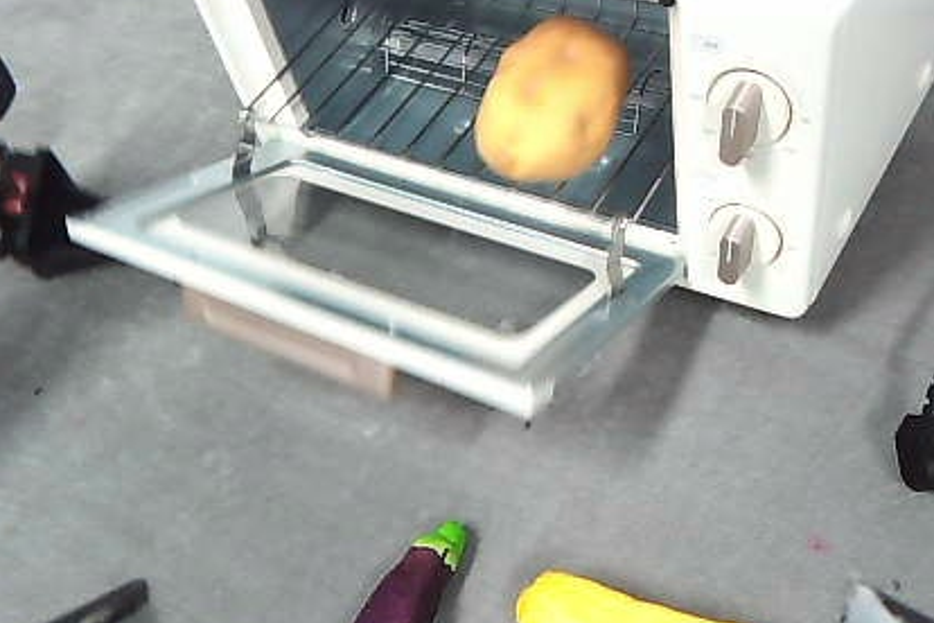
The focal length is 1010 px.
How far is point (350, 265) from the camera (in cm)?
62.8
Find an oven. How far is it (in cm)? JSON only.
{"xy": [824, 5], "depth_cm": 37.9}
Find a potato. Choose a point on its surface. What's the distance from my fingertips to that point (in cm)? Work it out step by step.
Where the fingertips would meet: at (500, 606), depth ≈ 13.4 cm
Potato: at (558, 95), depth ≈ 47.5 cm
Forward = object depth − fingertip depth = 47.5 − 13.4 = 34.1 cm
Right of the fingertips ≈ 2.7 cm
Down from the fingertips ≈ -17.2 cm
Straight-line distance = √(forward² + right² + down²) = √(34.1² + 2.7² + (-17.2)²) = 38.3 cm
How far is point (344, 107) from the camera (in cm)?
64.4
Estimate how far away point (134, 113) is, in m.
0.754
